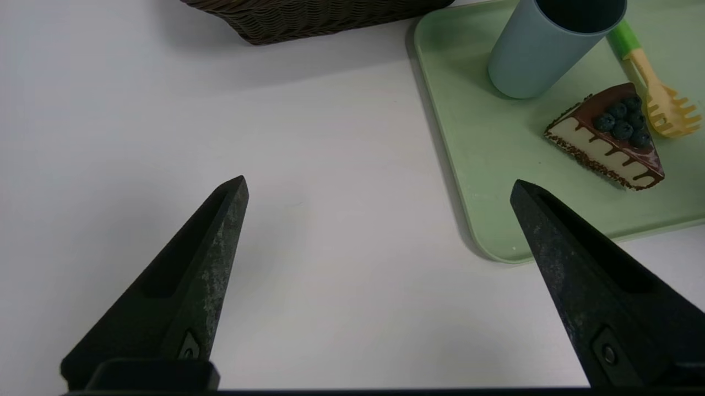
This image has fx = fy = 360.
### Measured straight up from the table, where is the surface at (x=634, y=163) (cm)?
Relative to the table, the height of the surface at (x=634, y=163) is 4.1 centimetres.

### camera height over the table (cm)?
The lens's height over the table is 31.8 centimetres.

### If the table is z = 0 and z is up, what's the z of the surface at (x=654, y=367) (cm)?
Measured up from the table, the surface at (x=654, y=367) is at 24.6 centimetres.

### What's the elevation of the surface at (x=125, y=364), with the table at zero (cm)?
Relative to the table, the height of the surface at (x=125, y=364) is 25.3 centimetres.

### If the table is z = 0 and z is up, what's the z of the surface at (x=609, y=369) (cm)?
Measured up from the table, the surface at (x=609, y=369) is at 23.2 centimetres.

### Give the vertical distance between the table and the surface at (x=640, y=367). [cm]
The surface at (x=640, y=367) is 24.2 centimetres above the table.

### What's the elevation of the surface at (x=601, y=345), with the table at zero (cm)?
Measured up from the table, the surface at (x=601, y=345) is at 23.0 centimetres.

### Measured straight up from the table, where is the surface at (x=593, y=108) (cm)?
The surface at (x=593, y=108) is 4.8 centimetres above the table.

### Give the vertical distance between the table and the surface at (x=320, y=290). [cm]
Measured up from the table, the surface at (x=320, y=290) is at 0.0 centimetres.

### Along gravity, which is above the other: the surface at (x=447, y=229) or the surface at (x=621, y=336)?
The one that's higher is the surface at (x=621, y=336).

